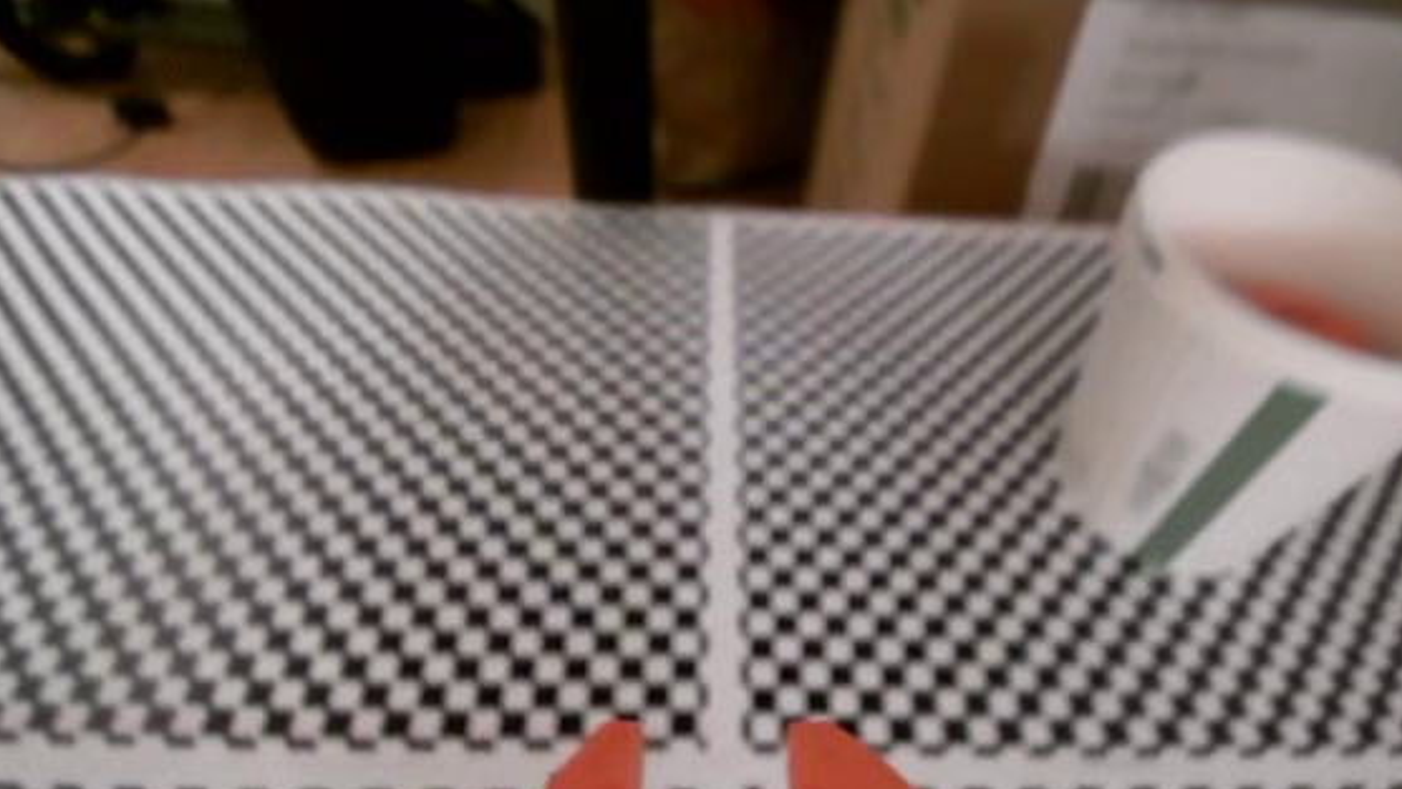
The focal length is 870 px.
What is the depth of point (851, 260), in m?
0.323
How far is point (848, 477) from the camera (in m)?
0.257
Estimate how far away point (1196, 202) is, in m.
0.243
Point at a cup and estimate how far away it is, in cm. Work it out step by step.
Position in the image: (1201, 422)
Endpoints: (1151, 162), (1358, 478)
Span in pixels = sqrt((1358 - 1151)**2 + (478 - 162)**2) = 378 px
Real span ~ 8.9 cm
Depth = focal length * real span / span in pixels = 870 * 8.9 / 378 = 20.5 cm
